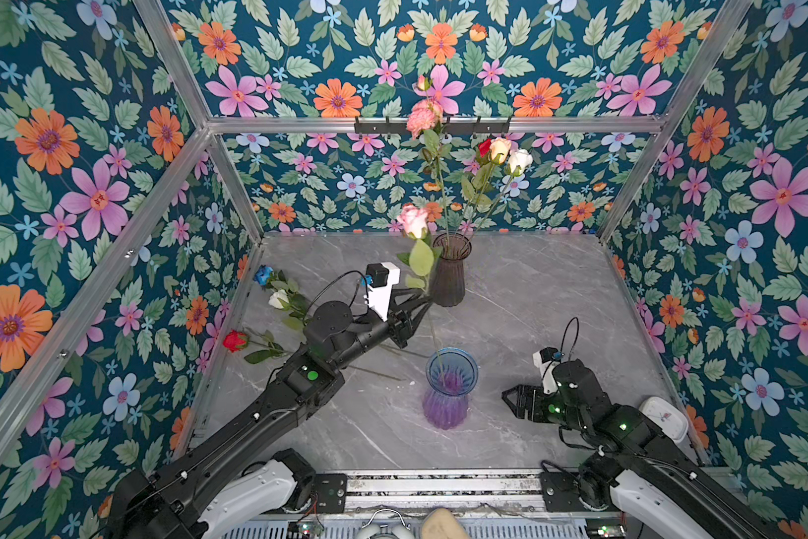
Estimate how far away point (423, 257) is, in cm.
65.2
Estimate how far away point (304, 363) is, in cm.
55.9
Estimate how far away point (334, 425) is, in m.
0.848
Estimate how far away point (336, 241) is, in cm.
121.6
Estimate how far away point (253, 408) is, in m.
0.486
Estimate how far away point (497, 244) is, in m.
1.196
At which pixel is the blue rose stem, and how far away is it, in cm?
(264, 276), 105.7 cm
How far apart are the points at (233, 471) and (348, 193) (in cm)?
83.9
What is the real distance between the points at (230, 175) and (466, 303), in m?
0.773
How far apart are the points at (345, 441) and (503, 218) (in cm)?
82.3
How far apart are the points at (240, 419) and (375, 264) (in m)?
0.286
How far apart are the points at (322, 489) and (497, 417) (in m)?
0.415
